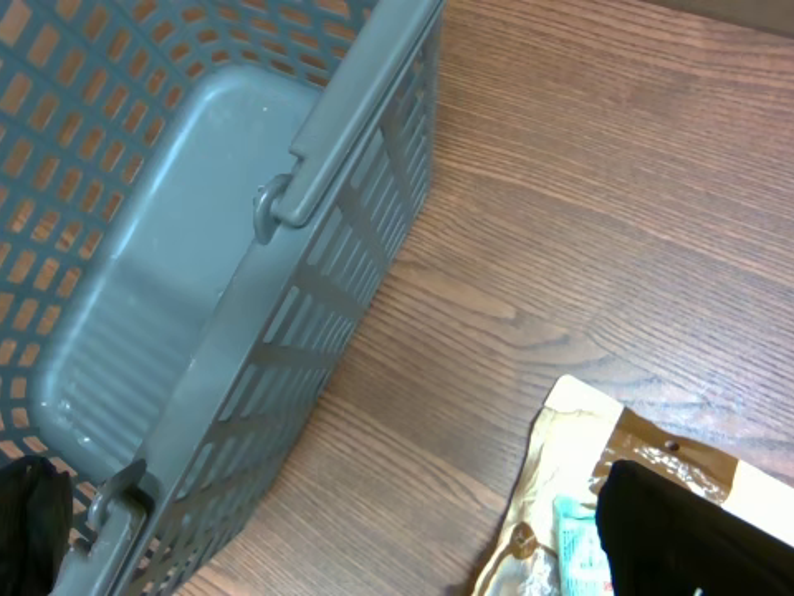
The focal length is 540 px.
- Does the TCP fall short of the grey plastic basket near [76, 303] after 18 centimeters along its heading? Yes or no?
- yes
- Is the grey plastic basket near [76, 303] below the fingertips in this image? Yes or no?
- No.
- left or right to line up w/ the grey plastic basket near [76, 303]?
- In this image, the grey plastic basket near [76, 303] sits on the gripper's left.
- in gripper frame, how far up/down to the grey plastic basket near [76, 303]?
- The TCP, moving up or down in the gripper frame to center on the grey plastic basket near [76, 303], needs to go 13.6 centimeters down.
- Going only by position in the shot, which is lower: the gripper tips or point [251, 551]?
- In the shot, point [251, 551] appears lower than the gripper tips.
